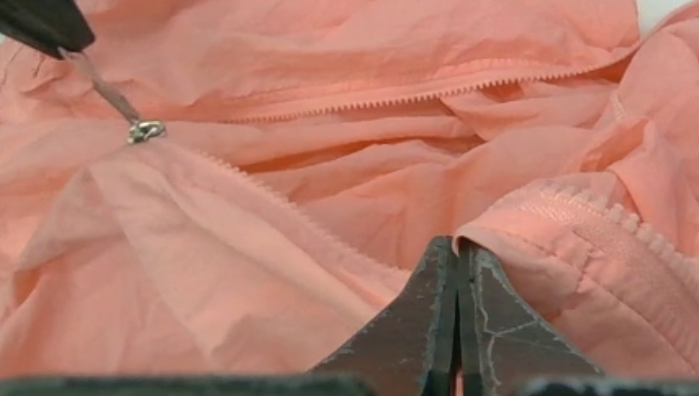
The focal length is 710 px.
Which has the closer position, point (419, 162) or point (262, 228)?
point (262, 228)

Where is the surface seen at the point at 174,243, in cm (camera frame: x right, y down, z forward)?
(-4.8, 1.2, 21.0)

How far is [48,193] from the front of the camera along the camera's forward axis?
0.407 meters

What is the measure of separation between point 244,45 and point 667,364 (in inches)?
12.21

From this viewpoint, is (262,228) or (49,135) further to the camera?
(49,135)

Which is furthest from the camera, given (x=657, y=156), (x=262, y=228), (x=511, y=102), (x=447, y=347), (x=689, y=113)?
(x=511, y=102)

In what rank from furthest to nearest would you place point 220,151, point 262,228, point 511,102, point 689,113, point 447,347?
point 220,151 → point 511,102 → point 689,113 → point 262,228 → point 447,347

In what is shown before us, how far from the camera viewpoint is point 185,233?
0.684 feet

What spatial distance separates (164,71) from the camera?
0.417m

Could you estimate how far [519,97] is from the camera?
0.373 meters

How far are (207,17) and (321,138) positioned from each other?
0.112 meters

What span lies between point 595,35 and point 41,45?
0.938 feet

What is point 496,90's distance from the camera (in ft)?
1.230

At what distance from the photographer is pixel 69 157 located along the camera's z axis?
389 millimetres

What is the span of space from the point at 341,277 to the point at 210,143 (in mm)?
223

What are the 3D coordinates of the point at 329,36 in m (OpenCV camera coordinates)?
(-0.010, -0.089, 0.393)

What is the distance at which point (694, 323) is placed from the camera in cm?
14.0

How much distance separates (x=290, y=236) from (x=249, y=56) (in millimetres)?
229

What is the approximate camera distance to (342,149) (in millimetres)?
383

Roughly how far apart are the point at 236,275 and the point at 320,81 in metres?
0.209

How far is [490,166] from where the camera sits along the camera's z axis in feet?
1.034

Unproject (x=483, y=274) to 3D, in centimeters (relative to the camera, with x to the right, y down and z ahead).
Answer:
(2.2, 1.3, 11.5)

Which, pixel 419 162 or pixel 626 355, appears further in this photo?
pixel 419 162
